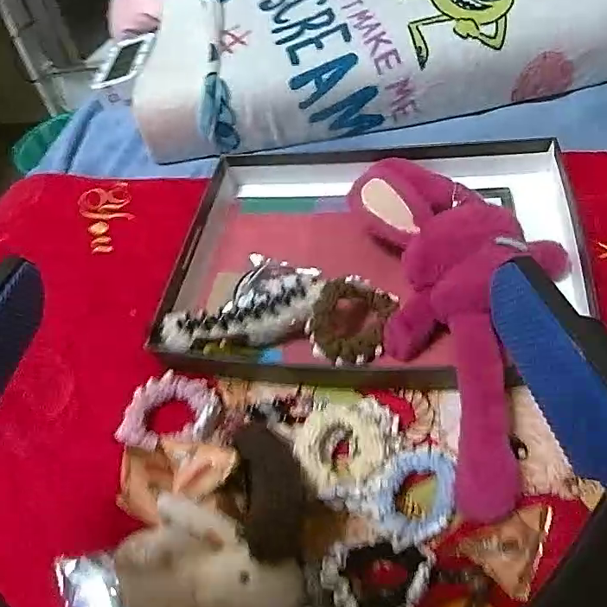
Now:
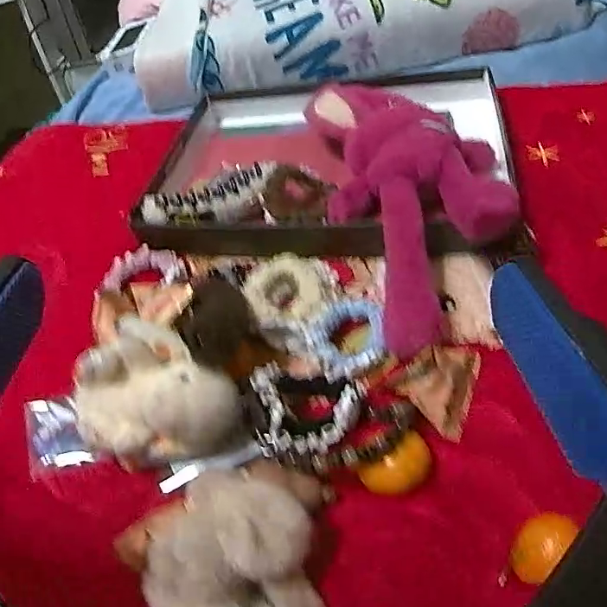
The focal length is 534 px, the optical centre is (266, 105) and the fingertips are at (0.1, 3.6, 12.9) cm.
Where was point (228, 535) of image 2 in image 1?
out of view
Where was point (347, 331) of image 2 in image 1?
[411, 485]
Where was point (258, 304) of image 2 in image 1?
[314, 468]
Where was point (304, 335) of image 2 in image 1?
[368, 503]
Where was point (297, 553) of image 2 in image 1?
out of view
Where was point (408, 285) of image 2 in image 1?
[485, 448]
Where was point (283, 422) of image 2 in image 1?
out of view
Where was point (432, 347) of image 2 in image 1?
[511, 521]
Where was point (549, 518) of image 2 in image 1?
out of view
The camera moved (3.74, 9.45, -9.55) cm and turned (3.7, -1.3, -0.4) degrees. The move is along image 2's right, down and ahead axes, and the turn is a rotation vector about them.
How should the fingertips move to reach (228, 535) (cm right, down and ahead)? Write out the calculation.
In image 1: out of view, so can't triangulate
Estimated depth: about 17.9 cm
Right of the camera: about -1.7 cm
Down from the camera: about 19.1 cm
From the fingertips = (right, down, depth) - fingertips = (-1.7, 19.1, 17.9) - (0.1, 3.6, 12.9) = (-1.8, 15.5, 5.0) cm
If I closed now, would that point be between the fingertips? no
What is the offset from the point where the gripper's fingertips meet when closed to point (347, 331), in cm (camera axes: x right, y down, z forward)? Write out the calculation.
In image 1: (411, 485)
Lens distortion: too large to triangulate
Estimated depth: about 33.4 cm
Right of the camera: about 5.4 cm
Down from the camera: about 15.2 cm
From the fingertips = (right, down, depth) - fingertips = (5.4, 15.2, 33.4) - (0.1, 3.6, 12.9) = (5.3, 11.6, 20.5) cm
If I closed now, would that point be between the fingertips? no
